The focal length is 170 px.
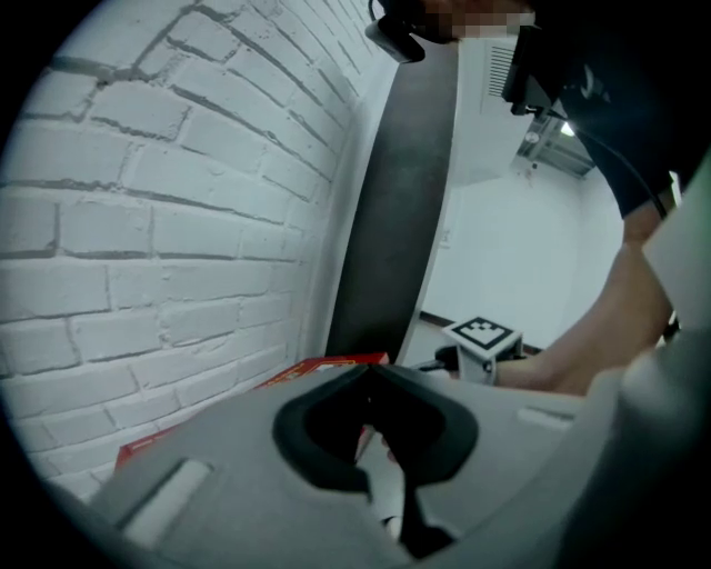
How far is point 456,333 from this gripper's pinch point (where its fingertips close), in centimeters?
10.9

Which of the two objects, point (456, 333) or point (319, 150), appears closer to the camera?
point (456, 333)

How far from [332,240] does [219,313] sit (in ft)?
0.93

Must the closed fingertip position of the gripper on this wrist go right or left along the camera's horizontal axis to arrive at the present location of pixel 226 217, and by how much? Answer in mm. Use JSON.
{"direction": "left", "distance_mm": 187}

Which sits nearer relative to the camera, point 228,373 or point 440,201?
point 228,373

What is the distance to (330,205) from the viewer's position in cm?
35.8

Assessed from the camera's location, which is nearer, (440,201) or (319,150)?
(319,150)

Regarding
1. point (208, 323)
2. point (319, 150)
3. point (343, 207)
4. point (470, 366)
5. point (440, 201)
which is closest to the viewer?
point (470, 366)

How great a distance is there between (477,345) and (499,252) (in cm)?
313.3

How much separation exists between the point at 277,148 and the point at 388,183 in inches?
9.95

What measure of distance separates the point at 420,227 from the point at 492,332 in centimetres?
26.1

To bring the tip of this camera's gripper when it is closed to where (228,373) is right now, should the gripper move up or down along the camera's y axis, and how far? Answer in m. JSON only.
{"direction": "down", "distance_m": 0.112}

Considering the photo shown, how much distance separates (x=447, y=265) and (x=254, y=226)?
3.06 metres

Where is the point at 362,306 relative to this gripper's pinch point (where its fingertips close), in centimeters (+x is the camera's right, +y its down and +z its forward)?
(0.2, 0.3, 29.5)

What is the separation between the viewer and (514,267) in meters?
2.13

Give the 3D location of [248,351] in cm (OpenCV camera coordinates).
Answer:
(-21.0, 13.1, 27.3)

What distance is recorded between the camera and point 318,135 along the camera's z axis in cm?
25.6

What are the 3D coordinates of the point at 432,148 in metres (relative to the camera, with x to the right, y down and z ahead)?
(0.172, -0.313, 0.308)

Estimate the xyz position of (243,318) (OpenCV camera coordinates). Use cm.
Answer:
(-19.7, 6.1, 25.2)

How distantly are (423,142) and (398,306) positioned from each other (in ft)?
1.30

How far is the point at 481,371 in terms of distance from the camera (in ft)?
0.36

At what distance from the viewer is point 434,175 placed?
1.031 feet

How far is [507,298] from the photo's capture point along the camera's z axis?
2181mm

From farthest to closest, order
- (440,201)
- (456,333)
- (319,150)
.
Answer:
1. (440,201)
2. (319,150)
3. (456,333)

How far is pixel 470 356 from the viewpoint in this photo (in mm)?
127

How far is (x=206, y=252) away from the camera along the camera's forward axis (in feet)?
0.57

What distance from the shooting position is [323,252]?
0.39 metres
